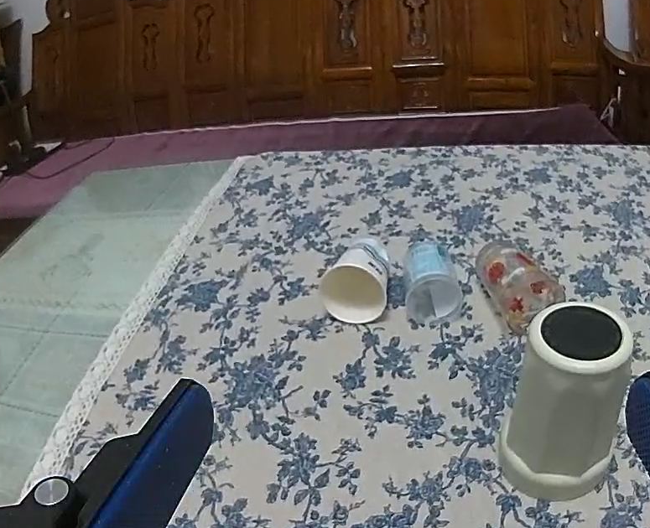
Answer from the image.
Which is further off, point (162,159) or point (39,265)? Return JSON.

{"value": "point (162,159)"}

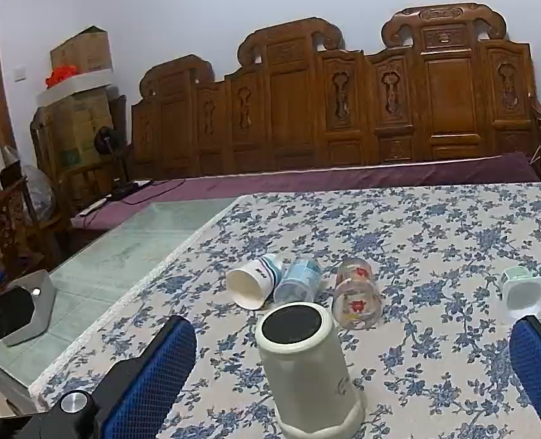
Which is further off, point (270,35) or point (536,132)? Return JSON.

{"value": "point (270,35)"}

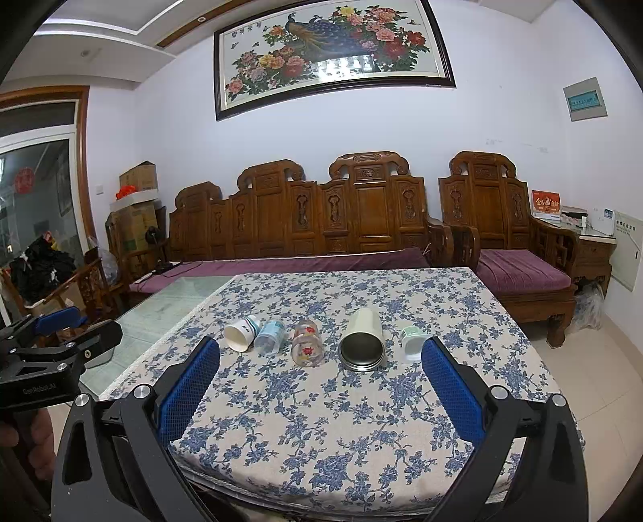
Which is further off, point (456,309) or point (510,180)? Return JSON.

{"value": "point (510,180)"}

